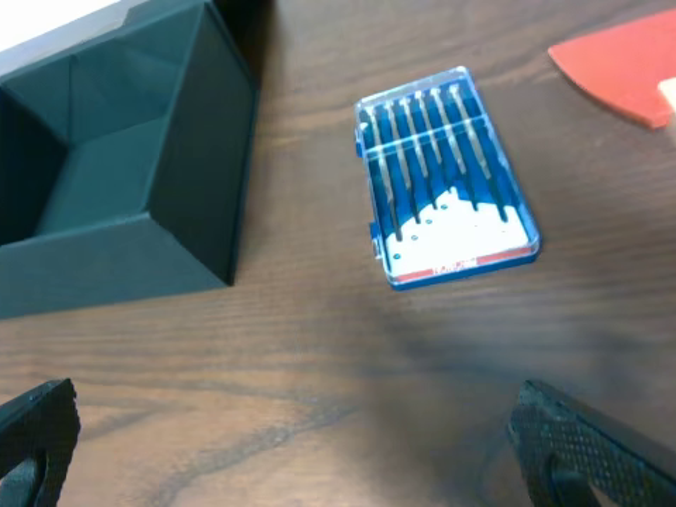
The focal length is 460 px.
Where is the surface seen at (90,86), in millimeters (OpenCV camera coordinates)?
(-196, -132, 341)

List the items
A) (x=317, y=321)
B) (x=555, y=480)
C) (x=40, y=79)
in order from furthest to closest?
(x=40, y=79) > (x=317, y=321) > (x=555, y=480)

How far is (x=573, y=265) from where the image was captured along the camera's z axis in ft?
0.707

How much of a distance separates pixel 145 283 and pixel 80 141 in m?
0.217

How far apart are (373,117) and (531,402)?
224 mm

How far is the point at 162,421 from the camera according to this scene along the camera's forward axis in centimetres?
23.1

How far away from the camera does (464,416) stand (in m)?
0.195

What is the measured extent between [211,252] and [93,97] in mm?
209

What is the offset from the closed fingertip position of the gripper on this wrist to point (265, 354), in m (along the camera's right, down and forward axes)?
(-0.028, 0.018, 0.141)

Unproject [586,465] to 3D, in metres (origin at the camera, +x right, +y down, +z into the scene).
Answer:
(0.039, 0.034, 0.077)

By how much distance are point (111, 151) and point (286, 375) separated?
0.263m

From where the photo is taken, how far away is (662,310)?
0.643 feet

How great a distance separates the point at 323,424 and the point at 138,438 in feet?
0.332

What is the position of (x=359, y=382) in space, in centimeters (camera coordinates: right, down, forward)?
(0.9, 6.0, 21.4)

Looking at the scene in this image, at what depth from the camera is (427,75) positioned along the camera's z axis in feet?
1.014

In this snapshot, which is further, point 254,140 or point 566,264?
point 254,140

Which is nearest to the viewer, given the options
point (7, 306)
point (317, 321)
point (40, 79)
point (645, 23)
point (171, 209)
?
point (171, 209)

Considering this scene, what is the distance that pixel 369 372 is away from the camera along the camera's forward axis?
215mm

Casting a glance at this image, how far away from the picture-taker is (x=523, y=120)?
26.6 cm

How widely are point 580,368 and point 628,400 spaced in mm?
18

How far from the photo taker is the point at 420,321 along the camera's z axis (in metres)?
0.222

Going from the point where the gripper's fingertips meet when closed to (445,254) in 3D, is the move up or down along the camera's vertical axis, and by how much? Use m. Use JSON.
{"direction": "up", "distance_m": 0.034}

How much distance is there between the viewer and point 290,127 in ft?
1.059

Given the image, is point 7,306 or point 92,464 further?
point 7,306

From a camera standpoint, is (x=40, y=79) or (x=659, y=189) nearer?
(x=659, y=189)

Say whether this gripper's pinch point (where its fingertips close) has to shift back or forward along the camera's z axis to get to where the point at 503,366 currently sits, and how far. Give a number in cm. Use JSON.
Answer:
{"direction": "forward", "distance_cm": 10.7}

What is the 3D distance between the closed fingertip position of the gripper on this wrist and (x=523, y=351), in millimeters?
139
